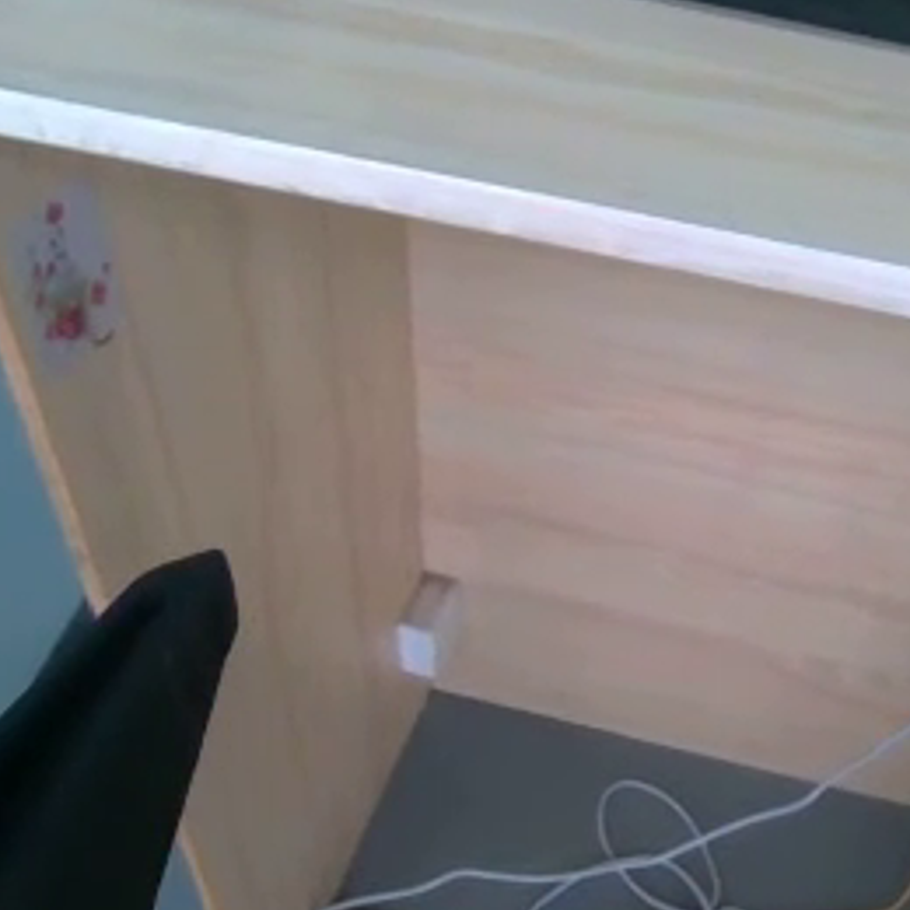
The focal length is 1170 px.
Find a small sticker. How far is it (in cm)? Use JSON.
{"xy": [61, 246], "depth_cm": 54.0}
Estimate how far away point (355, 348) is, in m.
0.911
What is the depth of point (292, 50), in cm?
45.6
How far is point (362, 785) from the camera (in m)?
1.221
